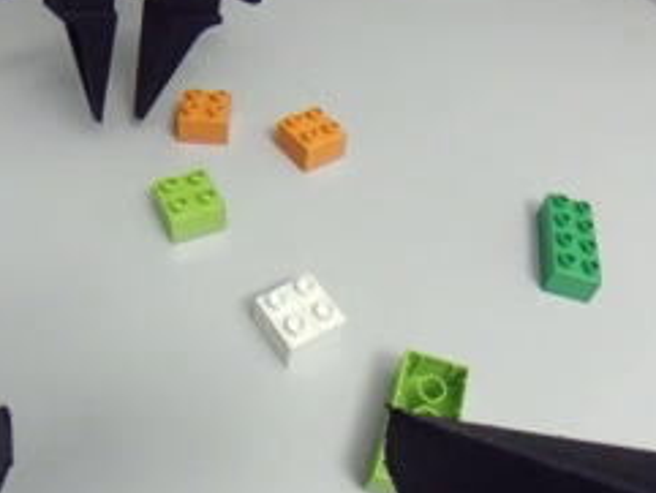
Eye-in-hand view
Prompt: How far is it from the spot at pixel column 583, row 355 over to the spot at pixel column 504, row 453? [inches]
Response: 10.5 inches.

Prompt: Give the 3D distance separating the spot at pixel column 254, row 123 and the spot at pixel column 605, row 309. [inches]
Response: 9.8 inches.

Prompt: I want to know how far the spot at pixel column 583, row 355 is from the camera. [inches]
Response: 12.4 inches.

Prompt: What's the difference between how far the spot at pixel column 605, row 309 is and how far the spot at pixel column 504, row 453 is from the camera? [inches]
Response: 10.2 inches.

Prompt: What's the camera depth reading for the spot at pixel column 254, row 123? [inches]
Response: 15.7 inches.

Prompt: In this image, is the spot at pixel column 28, row 96 over 7.9 inches away from the camera?
Response: Yes.

Prompt: Let me check the distance from the spot at pixel column 28, row 96 to the spot at pixel column 287, row 77. [inches]
Response: 7.4 inches.

